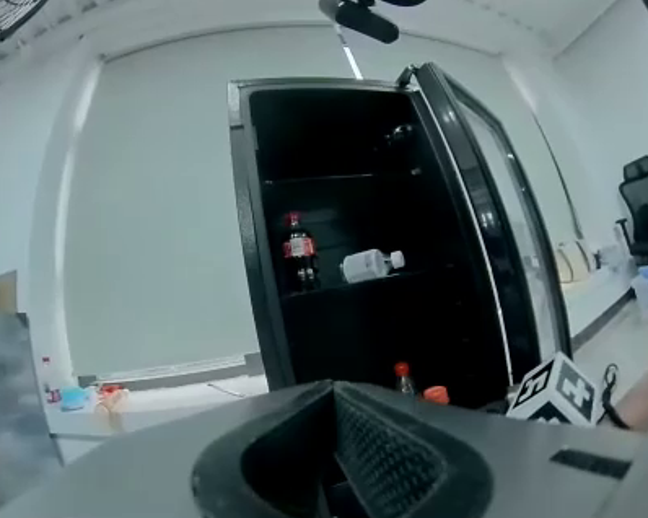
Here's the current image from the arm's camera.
fridge (x, y): [347, 248]
point [171, 72] farther than point [178, 269] by (cm): 20
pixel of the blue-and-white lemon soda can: No blue-and-white lemon soda can in view
